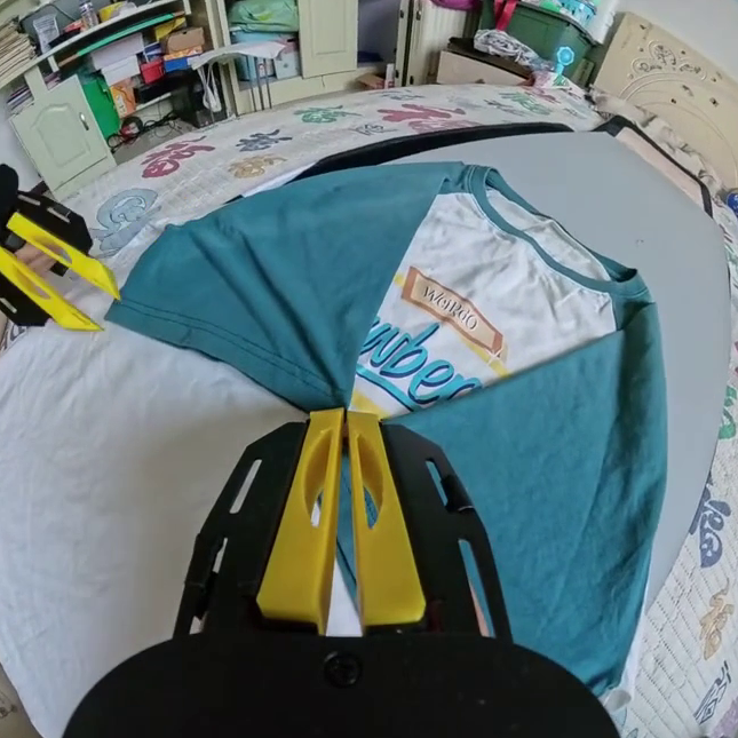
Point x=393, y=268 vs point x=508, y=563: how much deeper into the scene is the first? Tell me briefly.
Depth difference is 0.127 m.
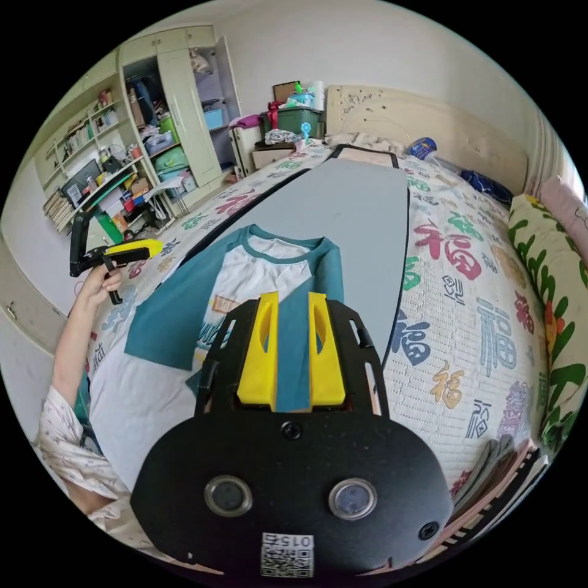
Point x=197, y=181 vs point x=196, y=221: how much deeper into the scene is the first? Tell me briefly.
Depth difference is 1.479 m.
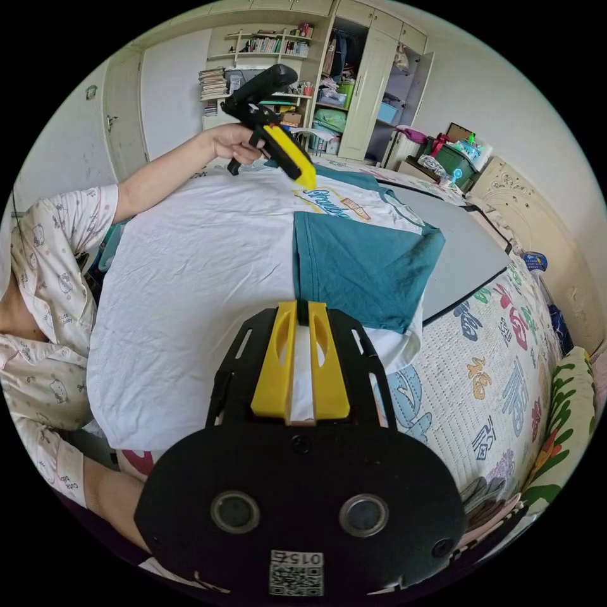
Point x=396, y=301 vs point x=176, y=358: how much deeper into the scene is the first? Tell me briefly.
Depth difference is 0.069 m.
